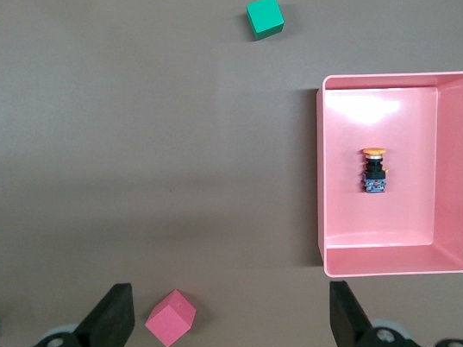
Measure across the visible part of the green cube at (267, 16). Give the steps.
Physical size ≈ 5.2 cm
Edges: (250, 22), (280, 12)
Size in pixels = sqrt((280 - 250)^2 + (22 - 12)^2) = 32 px
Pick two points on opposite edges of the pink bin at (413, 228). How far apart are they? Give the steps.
Physical size ≈ 32.6 cm
Edges: (398, 74), (400, 273)
Size in pixels = sqrt((400 - 398)^2 + (273 - 74)^2) = 199 px
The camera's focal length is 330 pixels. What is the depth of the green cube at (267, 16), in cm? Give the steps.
Depth = focal length * physical size / size in pixels = 330 * 5.2 / 32 = 53.6 cm
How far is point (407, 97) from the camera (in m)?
0.60
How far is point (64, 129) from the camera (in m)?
0.62
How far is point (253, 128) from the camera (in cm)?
61.5
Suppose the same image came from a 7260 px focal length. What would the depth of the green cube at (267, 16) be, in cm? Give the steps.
Depth = focal length * physical size / size in pixels = 7260 * 5.2 / 32 = 1179.8 cm
